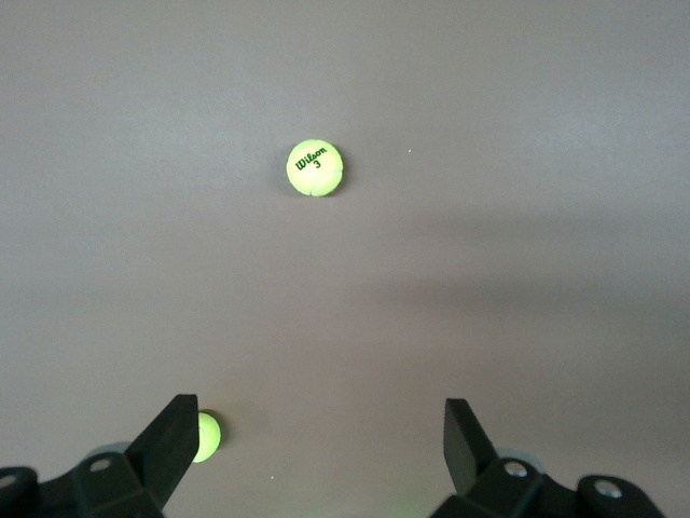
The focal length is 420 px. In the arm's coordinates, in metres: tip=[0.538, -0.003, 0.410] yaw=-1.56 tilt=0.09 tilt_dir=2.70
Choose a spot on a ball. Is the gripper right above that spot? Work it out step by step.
Ball: at (315, 162)
Where the gripper would land: (352, 258)
Error right in the picture: about -0.040 m
Error up in the picture: about 0.124 m
Picture right, in the arm's axes = (cos(yaw), sin(yaw)) = (cos(-1.56), sin(-1.56)) = (0.011, -1.000)
Picture up, in the arm's axes = (-sin(yaw), cos(yaw)) = (1.000, 0.011)
Move = error right * picture right + error up * picture up = -0.040 * (0.011, -1.000) + 0.124 * (1.000, 0.011) = (0.124, 0.041) m
Goal = tip + move = (0.538, -0.003) + (0.124, 0.041) = (0.662, 0.038) m
Length of the move = sqrt(0.124^2 + 0.041^2) = 0.131 m
Lined up (within 0.02 m)? 0.131 >= 0.02, so no
